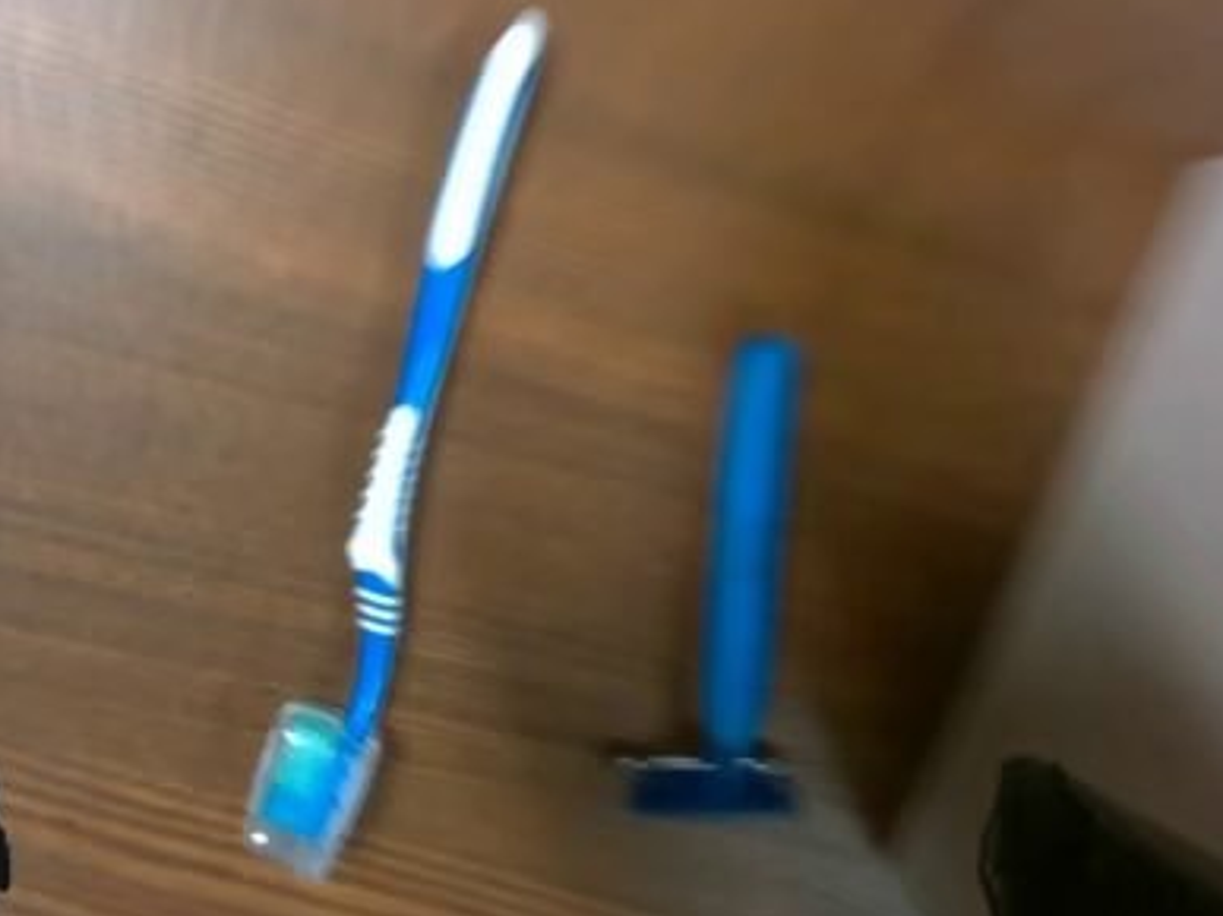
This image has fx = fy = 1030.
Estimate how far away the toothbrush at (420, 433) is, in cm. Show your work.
True size ≈ 19.1 cm
Opposite edges: (286, 864), (545, 38)
Apparent size = √((545 − 286)² + (864 − 38)²) = 866 px
Depth = focal length × true size ÷ apparent size = 1030 × 19.1 ÷ 866 = 22.7 cm
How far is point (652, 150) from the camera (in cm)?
20.7
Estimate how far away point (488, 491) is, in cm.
22.2
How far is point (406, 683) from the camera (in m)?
0.23
